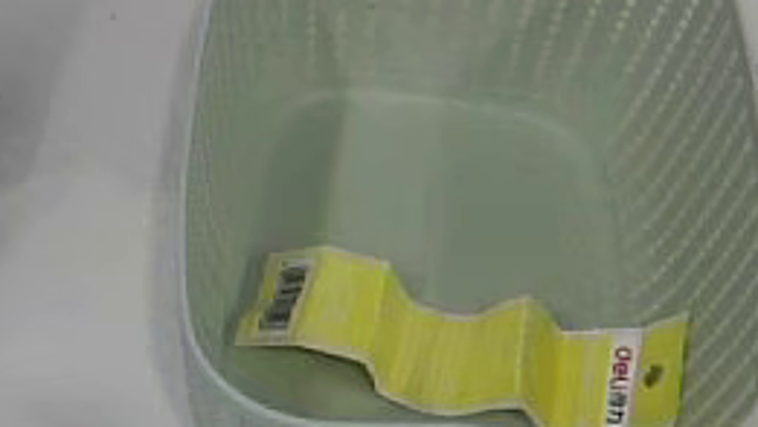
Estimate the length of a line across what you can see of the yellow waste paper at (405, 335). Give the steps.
Actual size ≈ 13.0 cm
Edge pixels: (255, 305), (680, 390)
Size in the image = √((680 − 255)² + (390 − 305)²) = 433 px
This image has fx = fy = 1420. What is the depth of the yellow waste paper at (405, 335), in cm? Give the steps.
Depth = focal length × actual size ÷ size in the image = 1420 × 13.0 ÷ 433 = 42.6 cm
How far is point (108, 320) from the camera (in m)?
0.453
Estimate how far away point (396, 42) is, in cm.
49.6
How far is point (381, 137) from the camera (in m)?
0.498
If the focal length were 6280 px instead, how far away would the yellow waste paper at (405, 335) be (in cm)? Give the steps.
Depth = focal length × actual size ÷ size in the image = 6280 × 13.0 ÷ 433 = 188.5 cm
